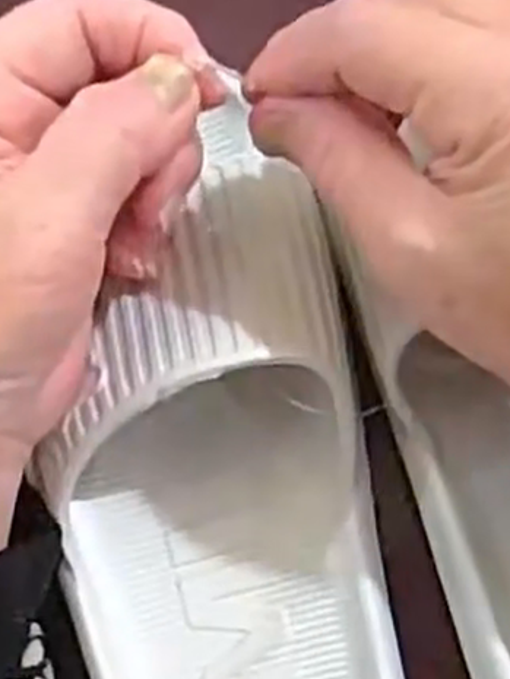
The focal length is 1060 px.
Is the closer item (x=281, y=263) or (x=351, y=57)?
(x=351, y=57)

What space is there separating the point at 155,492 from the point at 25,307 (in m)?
0.108

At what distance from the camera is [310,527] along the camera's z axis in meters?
0.316

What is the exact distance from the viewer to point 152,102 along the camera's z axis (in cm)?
24.3

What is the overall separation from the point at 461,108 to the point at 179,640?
17.7cm

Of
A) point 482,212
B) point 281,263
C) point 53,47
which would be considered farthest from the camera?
point 281,263

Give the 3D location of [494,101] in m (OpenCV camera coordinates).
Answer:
(0.048, -0.047, 0.217)

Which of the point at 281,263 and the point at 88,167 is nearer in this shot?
the point at 88,167

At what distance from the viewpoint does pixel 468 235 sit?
22.8cm

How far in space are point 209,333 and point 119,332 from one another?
0.029 metres

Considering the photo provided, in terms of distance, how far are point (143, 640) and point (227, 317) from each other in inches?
4.03

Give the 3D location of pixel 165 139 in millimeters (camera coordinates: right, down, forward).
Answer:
(-20, -45, 249)

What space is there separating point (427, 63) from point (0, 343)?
0.109 metres

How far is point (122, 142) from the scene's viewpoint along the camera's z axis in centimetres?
23.7

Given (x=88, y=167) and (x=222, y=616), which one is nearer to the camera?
(x=88, y=167)

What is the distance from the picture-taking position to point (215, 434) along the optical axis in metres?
0.332

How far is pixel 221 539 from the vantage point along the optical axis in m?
0.321

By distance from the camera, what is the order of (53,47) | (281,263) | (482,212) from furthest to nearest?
1. (281,263)
2. (53,47)
3. (482,212)

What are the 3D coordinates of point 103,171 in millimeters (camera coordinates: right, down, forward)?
(-33, -36, 236)

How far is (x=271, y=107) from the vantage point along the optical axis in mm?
259

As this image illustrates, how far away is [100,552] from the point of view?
0.315 meters

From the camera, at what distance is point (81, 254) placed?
0.791 ft
